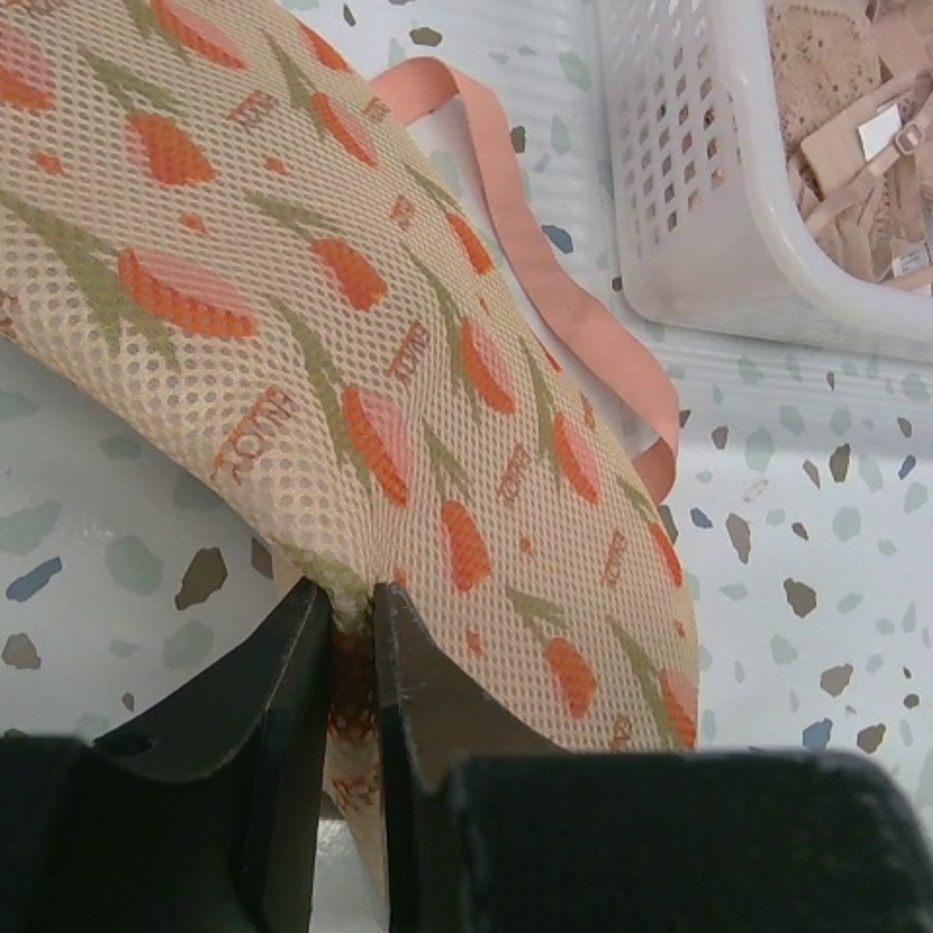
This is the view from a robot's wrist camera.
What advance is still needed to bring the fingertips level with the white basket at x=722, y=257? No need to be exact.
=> Still 12 centimeters.
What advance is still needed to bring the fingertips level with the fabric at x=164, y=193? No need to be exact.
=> Still 7 centimeters.
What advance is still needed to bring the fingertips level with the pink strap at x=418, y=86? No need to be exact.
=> Still 21 centimeters.
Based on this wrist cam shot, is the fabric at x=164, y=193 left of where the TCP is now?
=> yep
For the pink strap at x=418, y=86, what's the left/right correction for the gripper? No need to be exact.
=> Best guess: 2 centimeters right.
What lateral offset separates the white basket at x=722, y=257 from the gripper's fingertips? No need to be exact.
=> That's 11 centimeters right.
